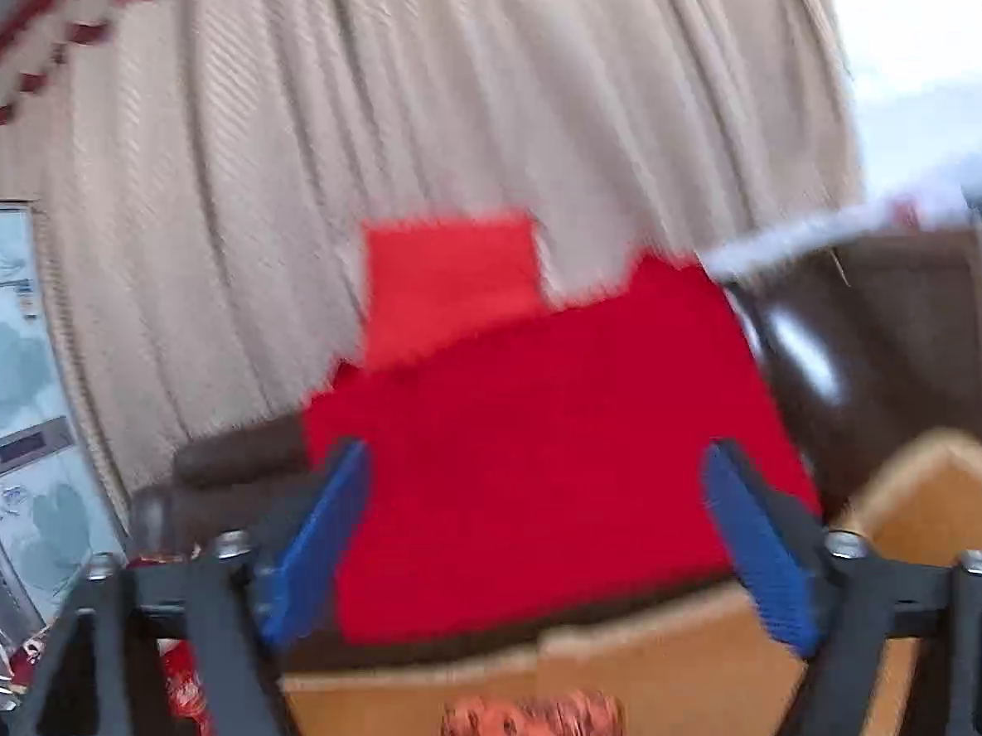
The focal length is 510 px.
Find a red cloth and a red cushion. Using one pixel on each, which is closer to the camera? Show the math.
Red cloth: pixel (534, 457), depth ≈ 87.1 cm
Red cushion: pixel (442, 281), depth ≈ 111.7 cm
Comparison: 87.1 < 111.7
Closer to the camera: red cloth
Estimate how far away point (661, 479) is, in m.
0.82
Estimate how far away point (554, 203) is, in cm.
126.1
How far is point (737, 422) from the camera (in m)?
0.84
